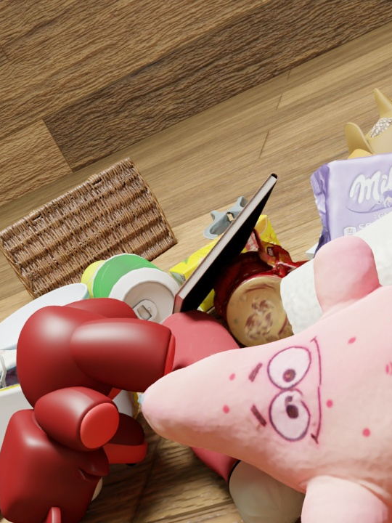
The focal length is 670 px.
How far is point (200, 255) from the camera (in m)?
0.79
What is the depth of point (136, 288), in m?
0.76
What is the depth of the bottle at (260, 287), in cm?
63.2
